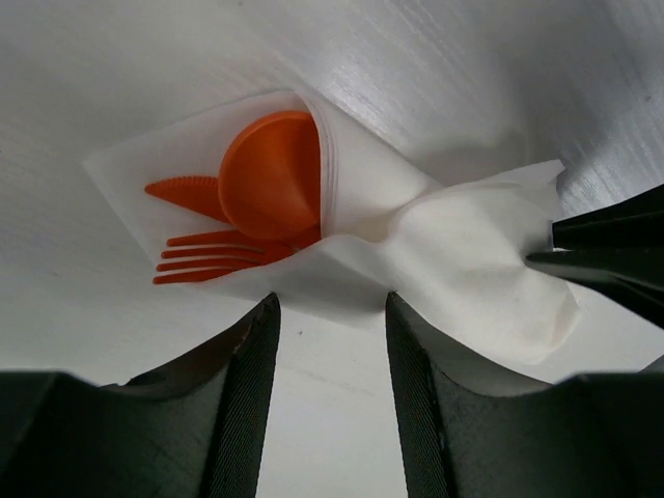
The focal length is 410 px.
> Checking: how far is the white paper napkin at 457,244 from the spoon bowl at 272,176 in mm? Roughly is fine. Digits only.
73
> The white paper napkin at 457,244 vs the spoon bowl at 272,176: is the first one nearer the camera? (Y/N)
N.
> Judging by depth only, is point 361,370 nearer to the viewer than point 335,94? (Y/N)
N.
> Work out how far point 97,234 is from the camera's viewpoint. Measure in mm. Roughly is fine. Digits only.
125
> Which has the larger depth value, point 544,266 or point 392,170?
point 544,266
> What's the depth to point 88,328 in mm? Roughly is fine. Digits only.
144
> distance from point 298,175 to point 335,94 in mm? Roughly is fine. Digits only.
27
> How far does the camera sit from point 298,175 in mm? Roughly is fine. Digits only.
126
